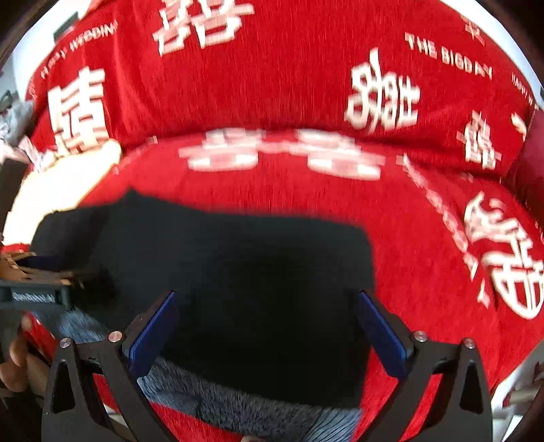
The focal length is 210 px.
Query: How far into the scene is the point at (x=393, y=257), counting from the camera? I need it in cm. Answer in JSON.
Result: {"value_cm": 18.8}
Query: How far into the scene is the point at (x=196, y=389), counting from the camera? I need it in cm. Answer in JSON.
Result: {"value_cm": 9.9}
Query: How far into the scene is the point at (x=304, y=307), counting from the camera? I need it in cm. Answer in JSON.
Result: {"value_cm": 12.8}
